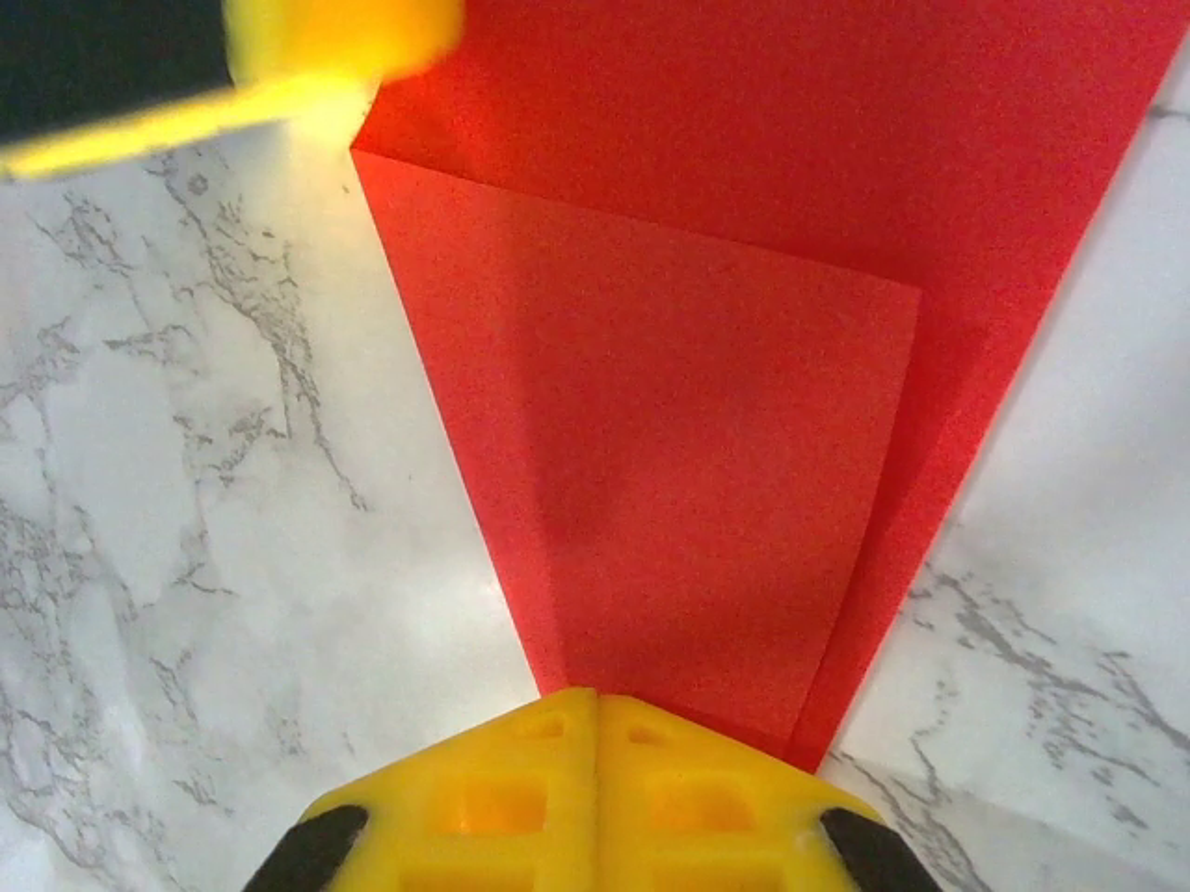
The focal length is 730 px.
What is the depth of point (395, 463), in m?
0.11
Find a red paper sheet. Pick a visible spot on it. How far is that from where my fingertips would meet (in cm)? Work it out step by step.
Where the fingertips would meet: at (599, 734), depth ≈ 9.3 cm
Red paper sheet: at (666, 400), depth ≈ 8.9 cm
Forward = object depth − fingertip depth = 8.9 − 9.3 = -0.4 cm
Right of the fingertips ≈ 0.8 cm
Down from the fingertips ≈ -4.2 cm
Total distance = √(forward² + right² + down²) = √((-0.4)² + 0.8² + (-4.2)²) = 4.3 cm
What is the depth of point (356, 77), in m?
0.09
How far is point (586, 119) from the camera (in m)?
0.09
